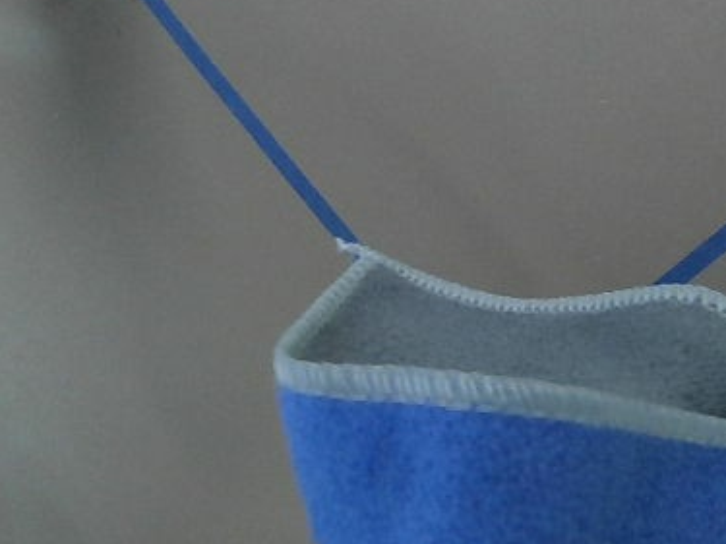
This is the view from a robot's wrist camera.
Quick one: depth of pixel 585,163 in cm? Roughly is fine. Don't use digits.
Forty-four centimetres
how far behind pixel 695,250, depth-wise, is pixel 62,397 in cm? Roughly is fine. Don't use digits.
Sixteen centimetres
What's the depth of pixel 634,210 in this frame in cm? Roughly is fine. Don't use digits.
Forty-three centimetres
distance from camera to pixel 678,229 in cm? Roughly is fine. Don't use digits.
Forty-two centimetres
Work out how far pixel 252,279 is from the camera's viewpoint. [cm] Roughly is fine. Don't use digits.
Fifty-two centimetres
